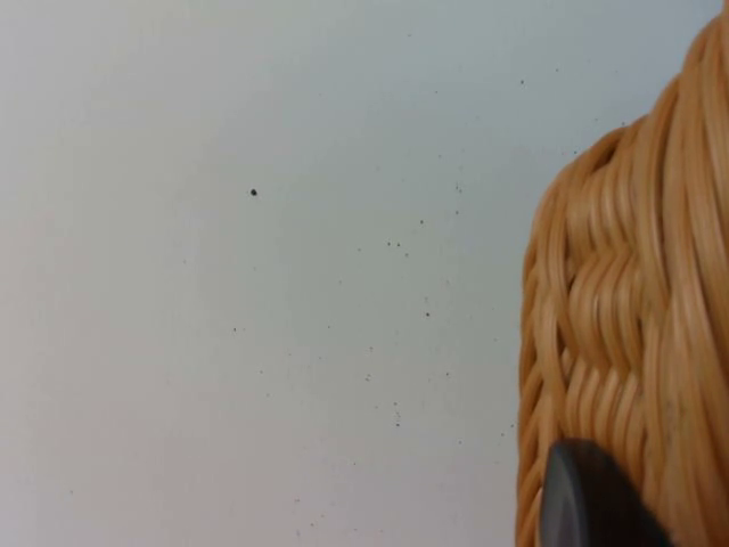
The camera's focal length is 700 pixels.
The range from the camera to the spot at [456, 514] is 0.29 m.
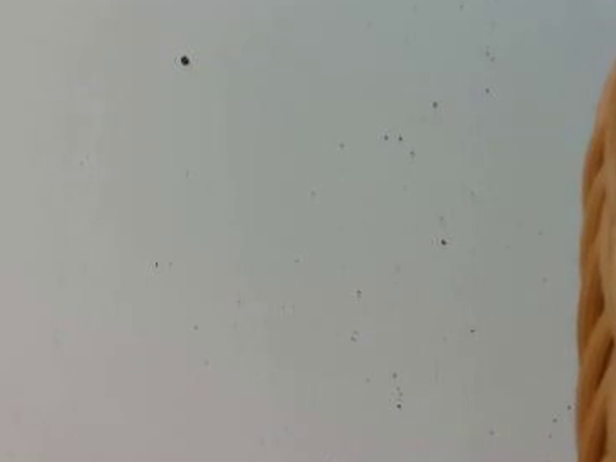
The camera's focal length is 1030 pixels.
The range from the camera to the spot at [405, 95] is 0.31 m.
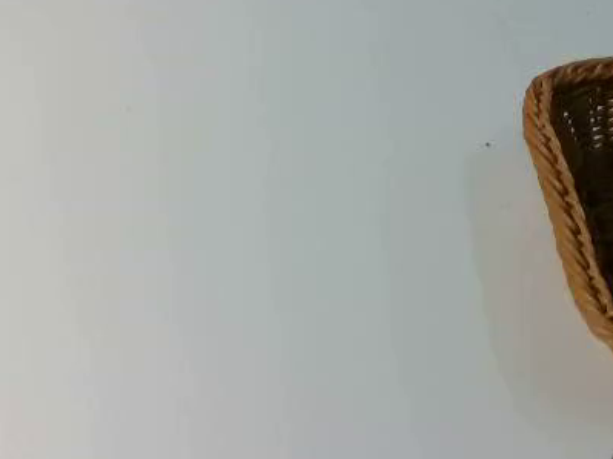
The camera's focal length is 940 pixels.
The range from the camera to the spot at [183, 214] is 0.57 m.
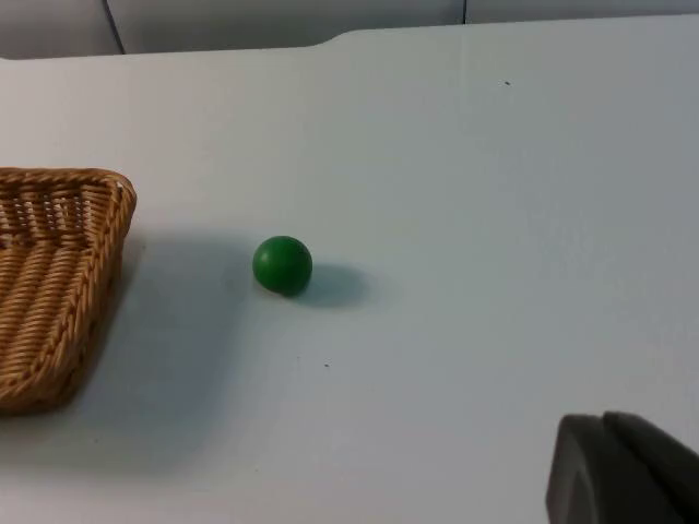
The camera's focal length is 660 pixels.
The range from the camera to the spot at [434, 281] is 0.50 m.
